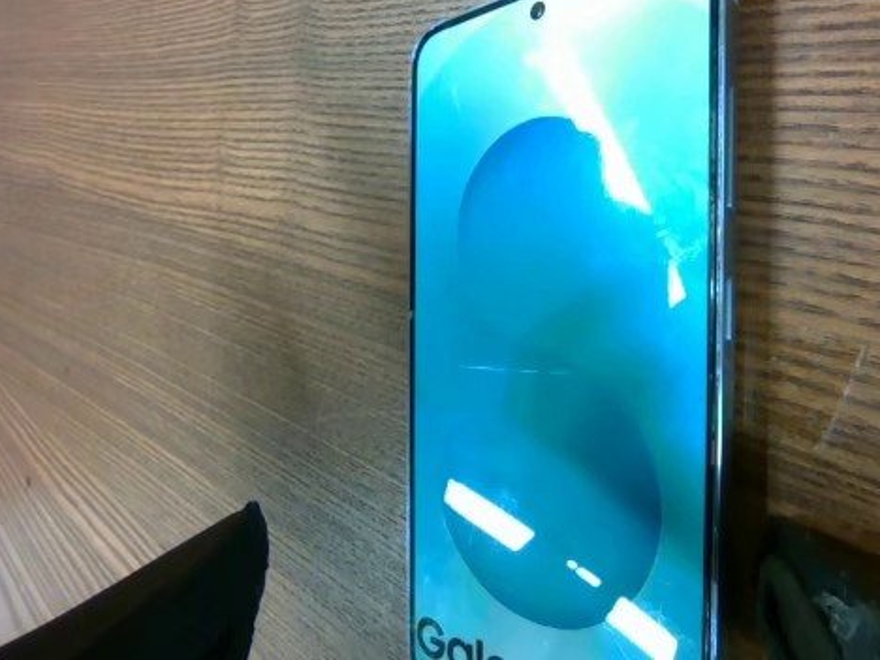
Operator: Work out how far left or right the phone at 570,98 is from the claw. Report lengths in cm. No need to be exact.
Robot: 1 to the right
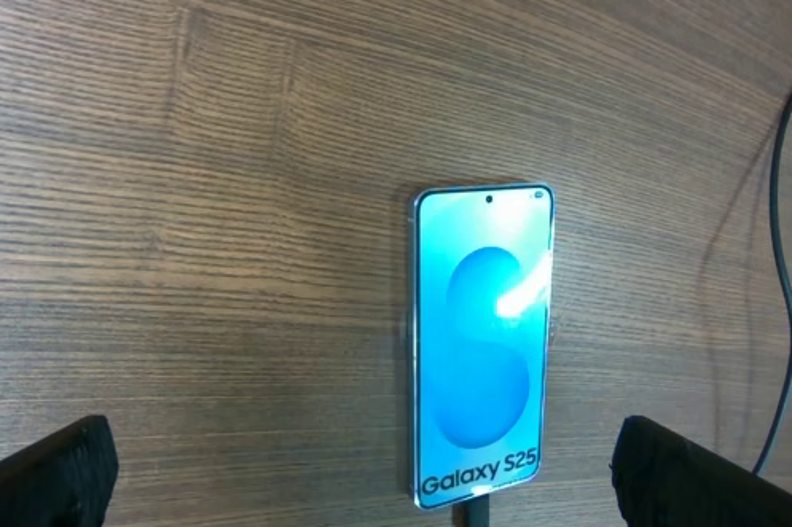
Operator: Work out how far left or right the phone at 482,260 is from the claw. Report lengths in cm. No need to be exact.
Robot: 5 to the right
